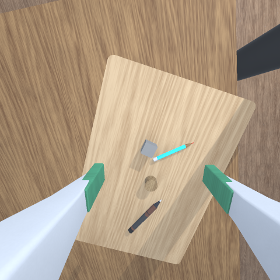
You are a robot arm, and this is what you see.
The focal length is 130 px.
Input: Report the cylinder's offset above or below the gripper's aim line in the gripper frame. [centimeters] Leave out the unit. Use signs: + is up.
Output: -13.1
Input: Report the marker at pixel 144,217's offset above or below the gripper's aim line in the gripper frame. [centimeters] Leave out the unit. Use signs: + is up.
Output: -23.6
Input: Fingers closer to the cube or the pencil at pixel 171,151?
Output: cube
Input: How much reach is still needed along the approach axis to get level with the marker at pixel 144,217? [centimeters] Leave out the unit.
Output: 18.1
Input: How far apart sideways are the gripper tips and the marker at pixel 144,217, and in what direction? [centimeters] Leave out the unit. Count right as positive.
Output: -0.5
Input: how far ahead along the gripper direction is the cylinder
[centimeters] Leave out the unit.
Output: 17.7
